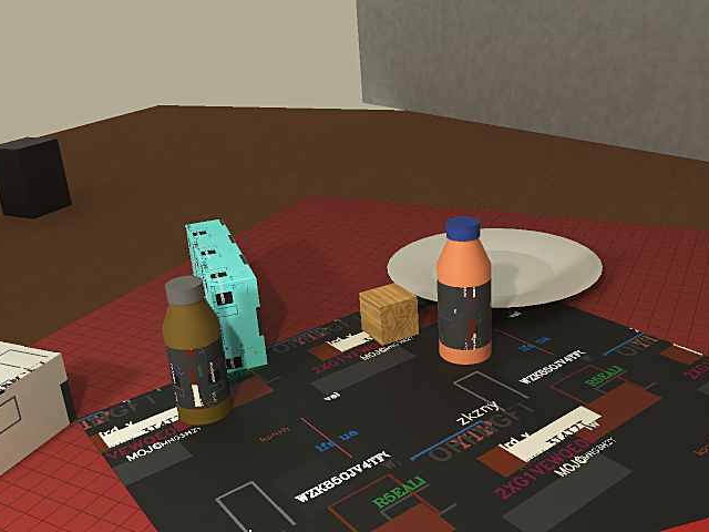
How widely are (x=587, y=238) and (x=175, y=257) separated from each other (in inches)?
83.26

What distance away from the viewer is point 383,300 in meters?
0.718

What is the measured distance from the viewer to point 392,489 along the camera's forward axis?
52.1 cm

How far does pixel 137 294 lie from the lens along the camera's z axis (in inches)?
35.16

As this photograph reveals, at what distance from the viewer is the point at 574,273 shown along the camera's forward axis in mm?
827

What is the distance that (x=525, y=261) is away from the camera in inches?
34.96

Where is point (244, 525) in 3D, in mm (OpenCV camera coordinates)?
(-75, 176, 497)

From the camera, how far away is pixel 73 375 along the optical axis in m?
0.715

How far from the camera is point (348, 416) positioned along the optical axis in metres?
0.611

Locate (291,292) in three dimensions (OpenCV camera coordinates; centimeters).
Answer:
(-7.4, 3.1, 86.6)

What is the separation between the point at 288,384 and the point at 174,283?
14.6cm

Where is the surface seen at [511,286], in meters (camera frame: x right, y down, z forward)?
(0.175, 0.023, 0.822)

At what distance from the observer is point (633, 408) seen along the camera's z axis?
0.593 m

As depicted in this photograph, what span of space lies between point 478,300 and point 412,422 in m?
0.129

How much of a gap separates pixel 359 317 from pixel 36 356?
1.057ft

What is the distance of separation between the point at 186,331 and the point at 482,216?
0.598 m

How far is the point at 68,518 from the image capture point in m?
0.520
